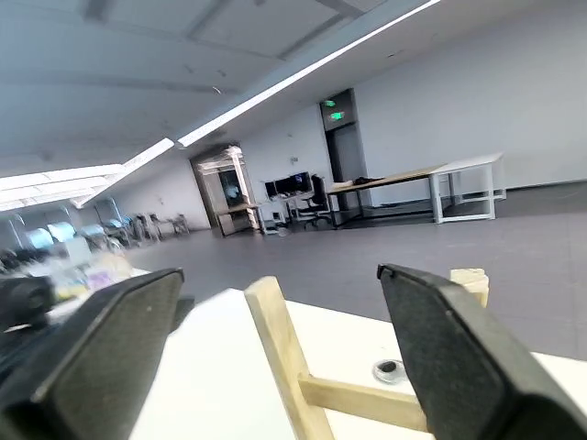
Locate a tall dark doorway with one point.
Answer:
[342, 154]

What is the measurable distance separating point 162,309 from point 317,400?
16.6cm

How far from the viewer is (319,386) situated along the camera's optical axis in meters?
0.204

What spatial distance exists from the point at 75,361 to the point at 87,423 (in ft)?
0.044

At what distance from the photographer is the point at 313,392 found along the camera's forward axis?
8.13 inches

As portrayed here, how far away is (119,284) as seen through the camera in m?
0.075

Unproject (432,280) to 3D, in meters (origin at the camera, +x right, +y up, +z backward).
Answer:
(0.038, -0.010, -0.074)

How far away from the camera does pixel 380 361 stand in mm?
420

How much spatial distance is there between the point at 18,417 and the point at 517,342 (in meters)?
0.093

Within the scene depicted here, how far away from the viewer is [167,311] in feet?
0.289

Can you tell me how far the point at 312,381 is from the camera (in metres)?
0.207

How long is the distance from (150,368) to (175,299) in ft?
0.077

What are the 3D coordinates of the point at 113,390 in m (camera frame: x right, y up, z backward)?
(-0.040, -0.033, -0.062)

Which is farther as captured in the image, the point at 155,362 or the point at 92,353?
the point at 155,362

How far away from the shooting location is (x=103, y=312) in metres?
0.062

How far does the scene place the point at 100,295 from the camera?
0.069 metres

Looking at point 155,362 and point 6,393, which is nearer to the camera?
point 6,393

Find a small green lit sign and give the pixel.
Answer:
(336, 115)
